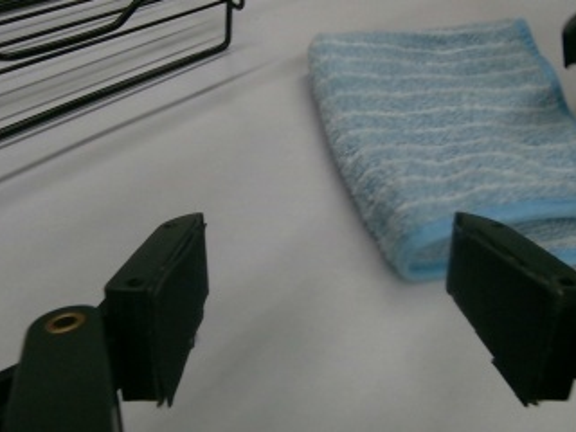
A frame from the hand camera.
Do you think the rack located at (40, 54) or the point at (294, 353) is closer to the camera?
the point at (294, 353)

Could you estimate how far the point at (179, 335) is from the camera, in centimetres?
~8.0 centimetres

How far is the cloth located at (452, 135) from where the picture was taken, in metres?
~0.200 metres

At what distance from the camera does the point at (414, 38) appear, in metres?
~0.236 metres

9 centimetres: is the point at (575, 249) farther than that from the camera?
yes

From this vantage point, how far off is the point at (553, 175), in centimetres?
~19.2 centimetres

